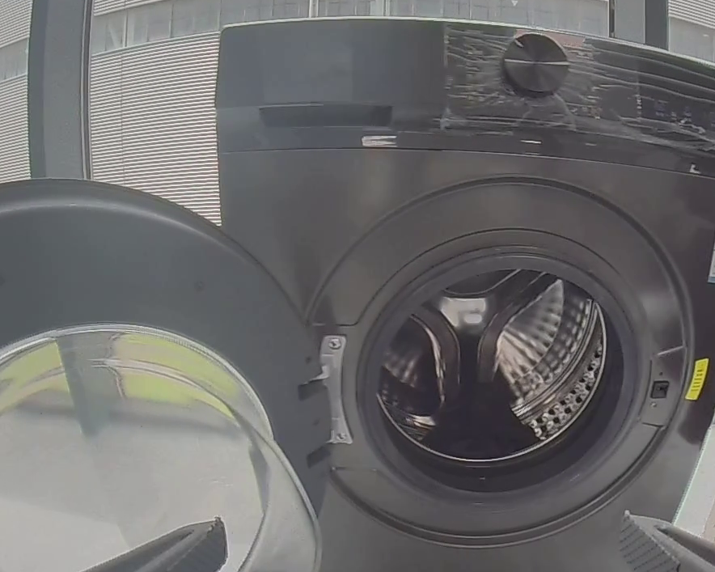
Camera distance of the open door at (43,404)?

21.1 centimetres

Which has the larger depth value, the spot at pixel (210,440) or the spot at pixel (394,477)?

the spot at pixel (394,477)

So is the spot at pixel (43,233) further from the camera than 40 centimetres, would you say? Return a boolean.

false

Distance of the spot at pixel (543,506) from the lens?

46.4 centimetres

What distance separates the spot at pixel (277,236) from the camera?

40.7 centimetres

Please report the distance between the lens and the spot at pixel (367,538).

49.2 centimetres

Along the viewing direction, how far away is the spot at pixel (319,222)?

39.9 centimetres

